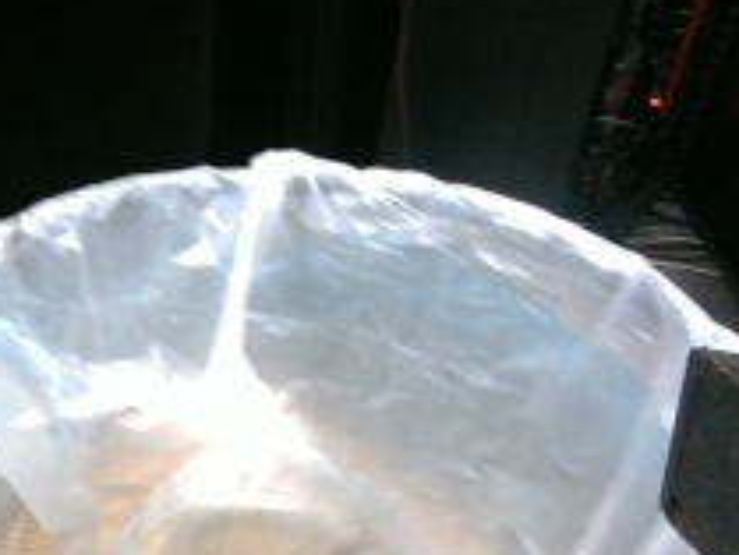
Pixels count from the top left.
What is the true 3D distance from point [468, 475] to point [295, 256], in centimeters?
10.3 cm
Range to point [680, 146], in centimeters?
206.7 cm
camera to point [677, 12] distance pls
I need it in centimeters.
193.5 cm
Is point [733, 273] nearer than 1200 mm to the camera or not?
No
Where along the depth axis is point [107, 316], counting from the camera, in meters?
0.254 m
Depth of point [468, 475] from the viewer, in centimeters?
29.1 cm
